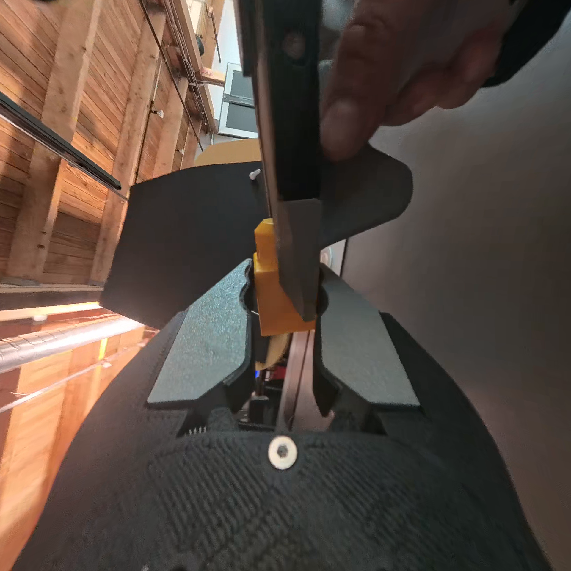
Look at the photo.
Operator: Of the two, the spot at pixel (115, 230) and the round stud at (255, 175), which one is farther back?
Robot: the spot at pixel (115, 230)
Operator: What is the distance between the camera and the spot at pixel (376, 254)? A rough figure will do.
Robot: 26 centimeters
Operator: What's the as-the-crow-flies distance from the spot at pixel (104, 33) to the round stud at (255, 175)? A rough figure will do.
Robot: 479 centimeters
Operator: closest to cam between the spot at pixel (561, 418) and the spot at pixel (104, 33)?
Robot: the spot at pixel (561, 418)
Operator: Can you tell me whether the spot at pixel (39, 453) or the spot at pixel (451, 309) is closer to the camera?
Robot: the spot at pixel (451, 309)
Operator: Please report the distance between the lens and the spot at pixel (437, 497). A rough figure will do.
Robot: 4 centimeters
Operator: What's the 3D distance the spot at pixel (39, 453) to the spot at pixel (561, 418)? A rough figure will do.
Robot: 538 centimeters
